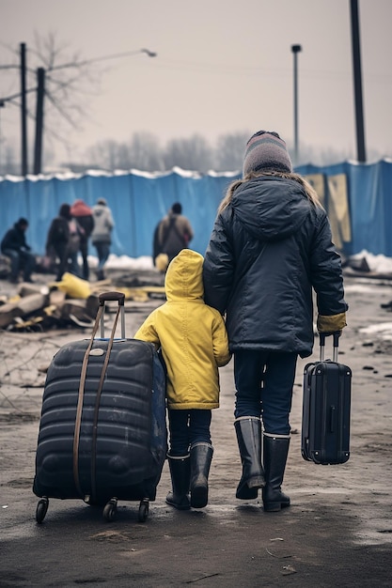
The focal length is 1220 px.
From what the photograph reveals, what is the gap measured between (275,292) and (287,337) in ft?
0.71

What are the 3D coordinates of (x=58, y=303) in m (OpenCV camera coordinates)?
(-1.79, 0.13, 15.91)

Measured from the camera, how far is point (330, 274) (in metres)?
5.69

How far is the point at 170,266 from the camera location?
18.8 feet

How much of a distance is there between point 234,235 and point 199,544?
156cm

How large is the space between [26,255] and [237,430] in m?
20.7

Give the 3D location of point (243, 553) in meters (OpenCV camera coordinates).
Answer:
(0.18, 0.98, 4.61)

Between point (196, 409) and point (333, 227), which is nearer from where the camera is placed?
point (196, 409)

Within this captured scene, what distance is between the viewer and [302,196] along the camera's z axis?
5699mm

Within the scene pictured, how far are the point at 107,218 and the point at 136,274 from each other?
5.30 feet

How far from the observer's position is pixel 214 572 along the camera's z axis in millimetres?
4336

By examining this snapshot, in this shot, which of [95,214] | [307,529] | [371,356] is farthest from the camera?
[95,214]

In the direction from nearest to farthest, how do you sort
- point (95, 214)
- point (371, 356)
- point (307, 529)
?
point (307, 529) → point (371, 356) → point (95, 214)

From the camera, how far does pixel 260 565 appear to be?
442 cm

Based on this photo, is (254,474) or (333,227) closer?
(254,474)

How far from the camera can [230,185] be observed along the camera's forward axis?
590cm

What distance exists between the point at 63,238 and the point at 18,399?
1485 centimetres

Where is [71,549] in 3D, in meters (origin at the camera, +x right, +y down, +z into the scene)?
(-0.48, 0.99, 4.72)

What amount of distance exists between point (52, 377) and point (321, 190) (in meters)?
23.9

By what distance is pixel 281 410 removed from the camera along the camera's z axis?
567 centimetres

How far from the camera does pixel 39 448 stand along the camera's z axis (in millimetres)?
5293

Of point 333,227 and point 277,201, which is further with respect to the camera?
point 333,227

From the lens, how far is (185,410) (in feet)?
18.6
